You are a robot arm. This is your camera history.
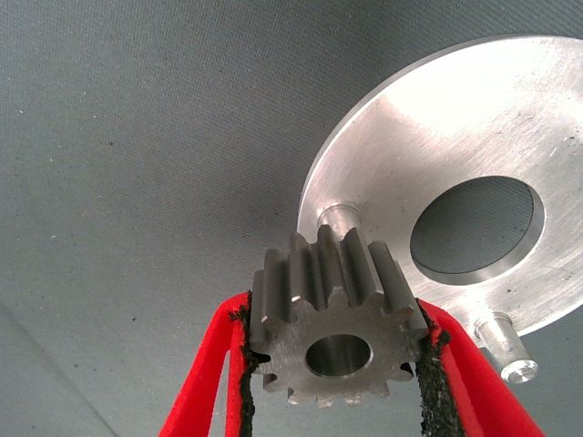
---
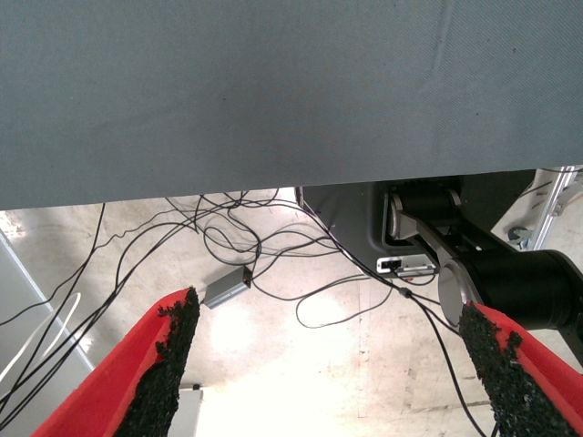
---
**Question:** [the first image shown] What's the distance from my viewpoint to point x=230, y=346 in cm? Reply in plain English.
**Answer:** As far as I can tell, point x=230, y=346 is 7.6 centimetres from the camera.

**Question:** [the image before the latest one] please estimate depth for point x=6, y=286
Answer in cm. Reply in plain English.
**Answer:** As far as I can tell, point x=6, y=286 is 15.0 centimetres from the camera.

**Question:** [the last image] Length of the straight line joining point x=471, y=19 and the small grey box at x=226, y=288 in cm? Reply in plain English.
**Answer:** The direct distance between point x=471, y=19 and the small grey box at x=226, y=288 works out to 136.4 centimetres.

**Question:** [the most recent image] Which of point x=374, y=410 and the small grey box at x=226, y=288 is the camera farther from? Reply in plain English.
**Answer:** Checking point x=374, y=410 against the small grey box at x=226, y=288, the farther from the camera turns out to be point x=374, y=410.

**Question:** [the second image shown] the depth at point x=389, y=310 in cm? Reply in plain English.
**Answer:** The camera sees point x=389, y=310 at a depth of 168.0 centimetres.

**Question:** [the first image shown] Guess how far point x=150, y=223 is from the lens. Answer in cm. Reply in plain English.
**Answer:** The distance from the camera to point x=150, y=223 is 13.5 centimetres.

